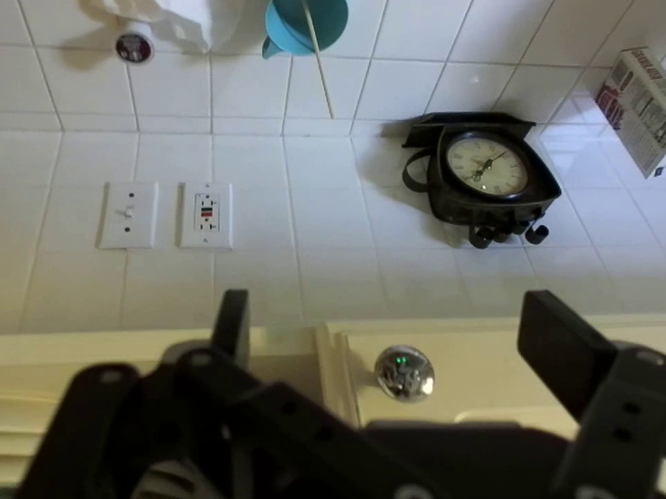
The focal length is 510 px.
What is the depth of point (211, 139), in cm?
79.3
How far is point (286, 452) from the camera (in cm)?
8.2
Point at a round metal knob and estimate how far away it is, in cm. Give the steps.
Pixel: (405, 375)
Edges: (374, 373), (434, 373)
Size in pixels = 434 − 374 = 60 px
Actual size ≈ 3.0 cm
Distance = focal length × actual size / size in pixels = 510 × 3.0 / 60 = 25.5 cm
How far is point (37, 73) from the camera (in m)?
0.69
